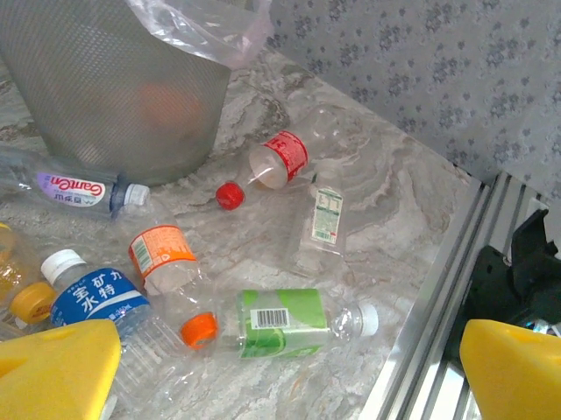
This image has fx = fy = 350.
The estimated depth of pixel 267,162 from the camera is 16.6 inches.
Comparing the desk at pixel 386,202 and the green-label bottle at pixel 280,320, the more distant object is the desk.
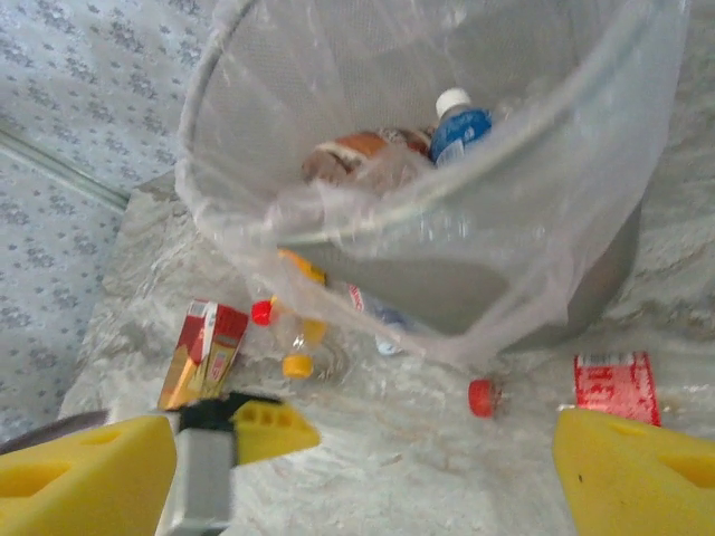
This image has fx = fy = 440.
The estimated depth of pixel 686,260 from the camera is 13.4 inches.
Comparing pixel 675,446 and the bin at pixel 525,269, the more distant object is the bin at pixel 525,269.
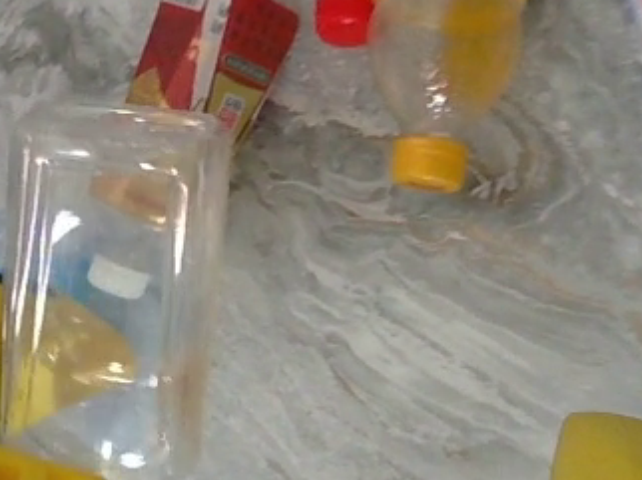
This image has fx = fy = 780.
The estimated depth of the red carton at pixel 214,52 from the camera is 15.1 inches.
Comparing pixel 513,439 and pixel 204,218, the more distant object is pixel 513,439.
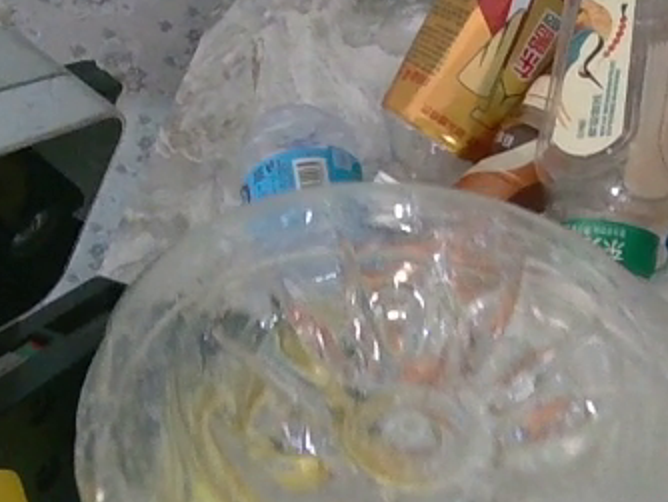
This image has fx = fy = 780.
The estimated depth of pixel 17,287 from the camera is 5.3 inches.
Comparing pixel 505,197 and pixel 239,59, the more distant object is pixel 239,59.
